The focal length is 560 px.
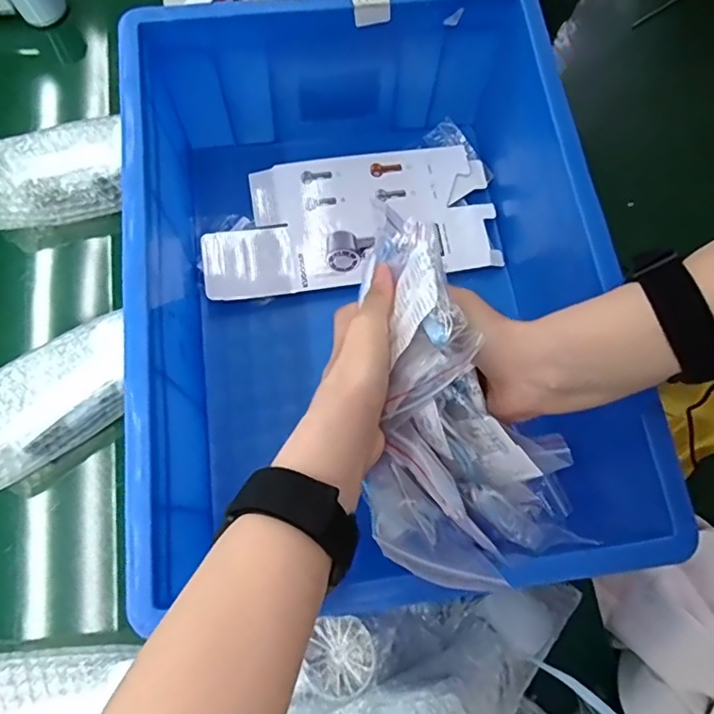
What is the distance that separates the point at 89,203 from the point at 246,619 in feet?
1.588

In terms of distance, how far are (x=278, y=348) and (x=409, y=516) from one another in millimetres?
257

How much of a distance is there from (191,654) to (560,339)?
0.713 feet

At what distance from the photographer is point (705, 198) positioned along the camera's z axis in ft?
5.554

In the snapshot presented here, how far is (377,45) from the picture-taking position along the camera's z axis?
504mm

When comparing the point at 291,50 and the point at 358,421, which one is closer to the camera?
the point at 358,421

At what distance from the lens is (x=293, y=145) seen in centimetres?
60.9

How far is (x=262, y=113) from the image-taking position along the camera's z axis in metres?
0.561

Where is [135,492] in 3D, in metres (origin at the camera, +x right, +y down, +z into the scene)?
(-0.137, 0.084, 0.344)

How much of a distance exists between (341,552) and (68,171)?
0.487 meters

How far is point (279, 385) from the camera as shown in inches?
20.79

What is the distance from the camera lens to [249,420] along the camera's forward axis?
0.509 metres

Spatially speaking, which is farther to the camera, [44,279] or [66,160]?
[44,279]

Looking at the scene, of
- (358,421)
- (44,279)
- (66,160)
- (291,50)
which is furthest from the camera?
(44,279)

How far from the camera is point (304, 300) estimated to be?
544 millimetres

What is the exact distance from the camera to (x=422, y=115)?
1.935 feet

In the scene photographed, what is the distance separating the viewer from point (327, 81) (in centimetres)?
53.0

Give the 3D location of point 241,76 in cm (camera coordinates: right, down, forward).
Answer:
(-10.7, -26.1, 51.5)

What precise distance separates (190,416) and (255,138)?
0.314 metres

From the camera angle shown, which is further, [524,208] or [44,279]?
[44,279]

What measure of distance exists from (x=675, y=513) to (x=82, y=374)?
1.507 feet

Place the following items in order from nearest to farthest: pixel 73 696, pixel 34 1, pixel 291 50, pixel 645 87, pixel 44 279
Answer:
pixel 73 696 → pixel 291 50 → pixel 34 1 → pixel 44 279 → pixel 645 87

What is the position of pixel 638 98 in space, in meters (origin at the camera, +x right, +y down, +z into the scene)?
(0.832, -0.762, 1.639)
